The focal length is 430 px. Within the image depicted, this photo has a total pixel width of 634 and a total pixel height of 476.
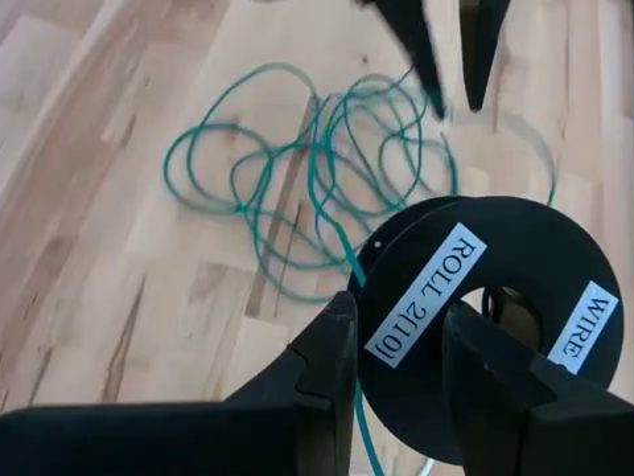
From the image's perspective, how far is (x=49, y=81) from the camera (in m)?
0.331

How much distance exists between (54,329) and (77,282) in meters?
0.031

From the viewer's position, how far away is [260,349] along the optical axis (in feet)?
0.972

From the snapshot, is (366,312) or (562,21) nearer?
(366,312)

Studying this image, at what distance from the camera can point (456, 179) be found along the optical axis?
0.372 metres

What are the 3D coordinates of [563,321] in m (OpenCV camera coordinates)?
(0.061, 0.021, 0.100)

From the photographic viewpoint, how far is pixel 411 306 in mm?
99

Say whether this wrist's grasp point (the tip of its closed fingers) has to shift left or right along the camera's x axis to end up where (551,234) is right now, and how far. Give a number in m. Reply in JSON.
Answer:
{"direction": "right", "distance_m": 0.035}

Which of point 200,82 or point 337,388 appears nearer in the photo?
point 337,388

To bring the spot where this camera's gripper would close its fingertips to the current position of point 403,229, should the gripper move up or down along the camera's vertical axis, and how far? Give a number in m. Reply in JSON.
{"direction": "up", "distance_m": 0.021}

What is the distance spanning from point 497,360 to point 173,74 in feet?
1.153

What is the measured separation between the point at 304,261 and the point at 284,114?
0.416 ft

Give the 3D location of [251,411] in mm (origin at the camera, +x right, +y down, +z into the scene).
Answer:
(-5, 14, 36)

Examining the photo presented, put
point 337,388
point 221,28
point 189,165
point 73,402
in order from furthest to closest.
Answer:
point 221,28, point 189,165, point 73,402, point 337,388

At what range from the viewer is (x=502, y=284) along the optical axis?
0.099 meters

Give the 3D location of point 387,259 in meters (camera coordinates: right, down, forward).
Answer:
(0.017, 0.005, 0.099)

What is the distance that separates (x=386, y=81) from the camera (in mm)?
392

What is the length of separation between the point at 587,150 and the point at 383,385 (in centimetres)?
43.2

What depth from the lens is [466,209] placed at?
98mm

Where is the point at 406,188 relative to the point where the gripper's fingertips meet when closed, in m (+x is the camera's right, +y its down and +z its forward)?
(0.055, -0.061, 0.251)

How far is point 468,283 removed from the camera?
0.322ft

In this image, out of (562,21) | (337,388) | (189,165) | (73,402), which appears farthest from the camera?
(562,21)

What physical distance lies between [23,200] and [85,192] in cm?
3.6

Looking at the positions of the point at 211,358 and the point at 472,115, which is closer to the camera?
the point at 211,358

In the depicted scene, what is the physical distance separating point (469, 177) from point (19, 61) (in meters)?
0.363

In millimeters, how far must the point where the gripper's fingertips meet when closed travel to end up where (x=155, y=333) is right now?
224

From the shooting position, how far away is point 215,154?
1.105ft
